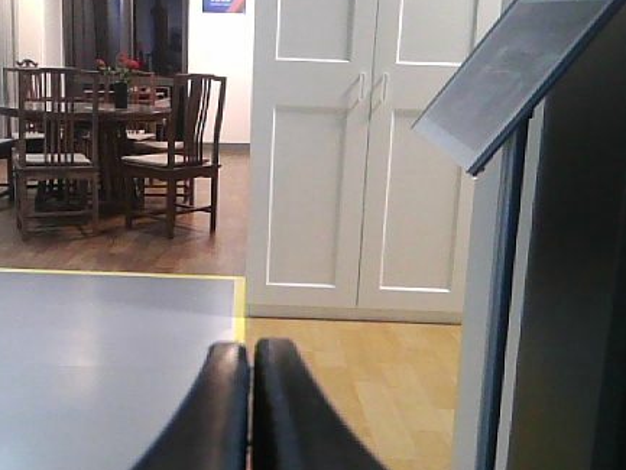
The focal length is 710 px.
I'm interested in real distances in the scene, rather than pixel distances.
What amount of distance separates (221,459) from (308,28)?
2963 millimetres

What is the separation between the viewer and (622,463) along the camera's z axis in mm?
341

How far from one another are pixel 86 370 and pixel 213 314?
0.759 meters

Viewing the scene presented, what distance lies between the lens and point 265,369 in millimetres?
106

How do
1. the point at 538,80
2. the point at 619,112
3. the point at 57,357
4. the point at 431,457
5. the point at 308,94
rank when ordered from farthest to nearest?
the point at 308,94, the point at 57,357, the point at 431,457, the point at 538,80, the point at 619,112

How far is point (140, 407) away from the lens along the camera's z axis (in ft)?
7.395

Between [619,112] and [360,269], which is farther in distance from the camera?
[360,269]

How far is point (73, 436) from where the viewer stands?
80.70 inches

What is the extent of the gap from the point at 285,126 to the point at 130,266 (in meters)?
1.306

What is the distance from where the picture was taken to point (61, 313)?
3.043m

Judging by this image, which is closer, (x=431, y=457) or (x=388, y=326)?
(x=431, y=457)

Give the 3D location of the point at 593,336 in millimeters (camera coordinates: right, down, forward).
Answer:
(136, 49, 368)

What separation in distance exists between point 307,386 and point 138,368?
2564 millimetres

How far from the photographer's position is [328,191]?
308.8cm

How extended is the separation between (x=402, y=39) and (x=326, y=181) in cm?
65.5

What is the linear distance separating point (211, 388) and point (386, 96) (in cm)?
295.2

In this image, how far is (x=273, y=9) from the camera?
2905mm

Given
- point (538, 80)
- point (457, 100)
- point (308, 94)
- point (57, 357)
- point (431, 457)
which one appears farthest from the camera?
point (308, 94)

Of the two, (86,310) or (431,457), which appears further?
(86,310)

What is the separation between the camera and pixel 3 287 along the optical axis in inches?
131.85

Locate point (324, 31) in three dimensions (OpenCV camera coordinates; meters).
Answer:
(0.046, -0.831, 2.914)

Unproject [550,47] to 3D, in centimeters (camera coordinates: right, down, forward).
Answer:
(22.4, -17.9, 70.3)

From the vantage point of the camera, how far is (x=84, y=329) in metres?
2.883
